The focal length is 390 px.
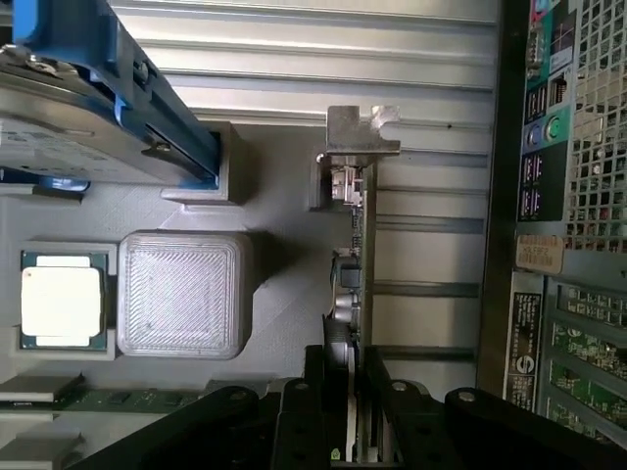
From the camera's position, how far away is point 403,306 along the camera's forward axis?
23.0 centimetres

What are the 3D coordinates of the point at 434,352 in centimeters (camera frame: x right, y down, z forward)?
(7.3, 6.8, 23.0)

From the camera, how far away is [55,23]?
0.211 feet

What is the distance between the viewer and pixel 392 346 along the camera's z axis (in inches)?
9.09

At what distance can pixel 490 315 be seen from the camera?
214 millimetres

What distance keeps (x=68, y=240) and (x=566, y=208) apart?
0.259 meters

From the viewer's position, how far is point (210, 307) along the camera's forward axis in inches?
3.19

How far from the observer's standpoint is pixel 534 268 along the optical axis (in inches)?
7.65

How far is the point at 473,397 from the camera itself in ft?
0.327

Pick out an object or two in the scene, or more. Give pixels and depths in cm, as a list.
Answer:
- grey plastic tray (284, 195): 22.1 cm

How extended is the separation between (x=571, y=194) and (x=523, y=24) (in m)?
0.105

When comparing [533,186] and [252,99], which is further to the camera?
[252,99]

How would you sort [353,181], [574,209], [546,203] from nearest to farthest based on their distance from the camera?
[353,181] → [574,209] → [546,203]

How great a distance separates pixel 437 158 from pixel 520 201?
5.2 cm

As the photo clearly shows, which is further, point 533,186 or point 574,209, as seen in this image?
point 533,186

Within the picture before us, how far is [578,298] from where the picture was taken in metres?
0.191

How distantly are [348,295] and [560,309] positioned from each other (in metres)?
0.133

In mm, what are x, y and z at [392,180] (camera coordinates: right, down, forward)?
(47, -35, 229)
